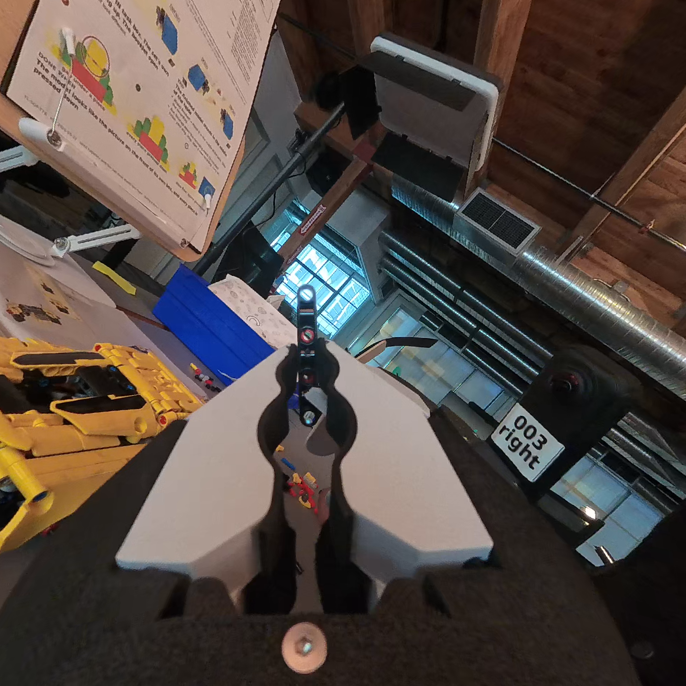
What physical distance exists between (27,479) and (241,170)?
561.6 centimetres

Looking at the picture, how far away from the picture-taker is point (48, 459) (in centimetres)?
14.1

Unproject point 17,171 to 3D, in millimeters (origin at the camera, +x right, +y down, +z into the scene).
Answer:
(-1691, -859, 1949)

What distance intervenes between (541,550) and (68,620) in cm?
7.6

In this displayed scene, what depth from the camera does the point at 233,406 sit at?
9.6 centimetres

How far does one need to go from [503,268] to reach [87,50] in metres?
4.026

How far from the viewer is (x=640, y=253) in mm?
3802

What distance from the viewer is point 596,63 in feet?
9.504

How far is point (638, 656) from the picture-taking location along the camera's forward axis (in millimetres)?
225

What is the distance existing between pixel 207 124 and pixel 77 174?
0.216m

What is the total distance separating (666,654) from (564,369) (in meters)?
0.176

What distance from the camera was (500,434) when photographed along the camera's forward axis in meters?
0.249

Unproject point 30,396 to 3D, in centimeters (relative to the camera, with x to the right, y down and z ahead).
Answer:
(-16.0, 2.9, 18.0)

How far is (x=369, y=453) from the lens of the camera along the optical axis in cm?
8.4

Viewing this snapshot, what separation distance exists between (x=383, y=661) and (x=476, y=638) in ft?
0.043

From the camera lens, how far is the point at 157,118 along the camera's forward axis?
0.454m

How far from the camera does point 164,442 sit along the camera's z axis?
8.3 centimetres

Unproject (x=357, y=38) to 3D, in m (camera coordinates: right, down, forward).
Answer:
(0.089, -2.628, 3.720)
